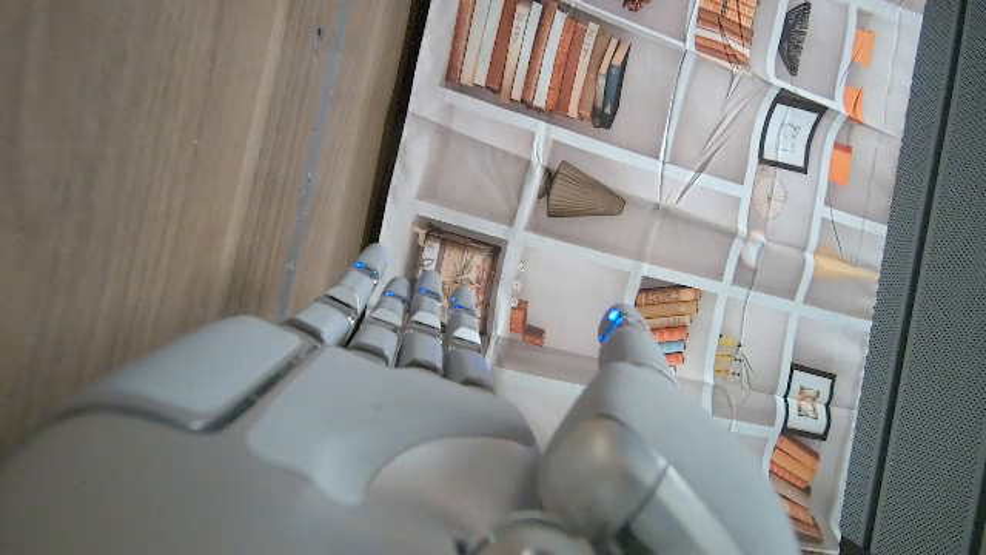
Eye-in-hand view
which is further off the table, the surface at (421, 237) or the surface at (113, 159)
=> The surface at (421, 237)
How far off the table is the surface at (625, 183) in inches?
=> 14 inches
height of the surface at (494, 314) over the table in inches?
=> 8 inches
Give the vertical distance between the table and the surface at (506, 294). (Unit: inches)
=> 8 inches
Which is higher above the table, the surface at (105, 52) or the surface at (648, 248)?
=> The surface at (648, 248)
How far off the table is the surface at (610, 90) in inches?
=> 12 inches
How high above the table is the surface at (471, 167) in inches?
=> 5 inches
